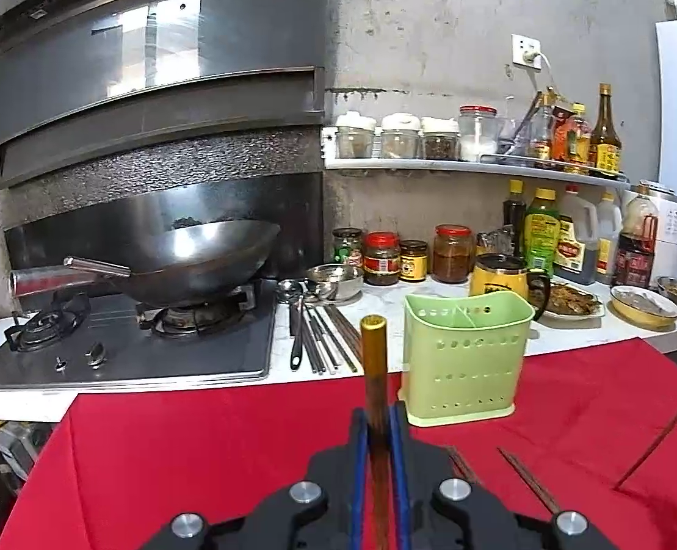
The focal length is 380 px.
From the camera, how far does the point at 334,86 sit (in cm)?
78.6

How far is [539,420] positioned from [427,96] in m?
0.74

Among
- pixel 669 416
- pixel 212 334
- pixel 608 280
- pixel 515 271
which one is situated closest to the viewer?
pixel 669 416

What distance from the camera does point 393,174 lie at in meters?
0.86

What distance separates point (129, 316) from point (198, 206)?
29.4 cm

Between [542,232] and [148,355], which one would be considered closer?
[148,355]

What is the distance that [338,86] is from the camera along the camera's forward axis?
30.99 inches

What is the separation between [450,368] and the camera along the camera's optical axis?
1.234 feet

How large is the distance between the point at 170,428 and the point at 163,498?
0.11m

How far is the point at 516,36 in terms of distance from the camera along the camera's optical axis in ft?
2.49

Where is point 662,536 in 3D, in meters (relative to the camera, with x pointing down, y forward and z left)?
(0.235, 0.185, -0.303)

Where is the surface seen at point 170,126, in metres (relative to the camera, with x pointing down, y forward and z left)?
(-0.344, 0.744, 0.380)

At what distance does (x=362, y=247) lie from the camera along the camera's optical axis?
2.819ft

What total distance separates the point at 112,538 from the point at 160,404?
220mm

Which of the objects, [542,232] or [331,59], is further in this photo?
[542,232]

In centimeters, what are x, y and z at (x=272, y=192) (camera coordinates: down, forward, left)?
(-19.1, 84.6, 15.2)

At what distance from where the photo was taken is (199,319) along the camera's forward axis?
0.65m

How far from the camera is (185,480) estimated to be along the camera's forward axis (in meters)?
0.32

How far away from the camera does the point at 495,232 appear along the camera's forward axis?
33.91 inches

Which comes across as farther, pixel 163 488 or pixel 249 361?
pixel 249 361

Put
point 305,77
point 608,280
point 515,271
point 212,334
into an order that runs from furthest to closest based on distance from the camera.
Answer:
1. point 608,280
2. point 305,77
3. point 212,334
4. point 515,271

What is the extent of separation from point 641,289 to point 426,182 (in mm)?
602

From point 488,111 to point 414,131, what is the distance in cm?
17.6
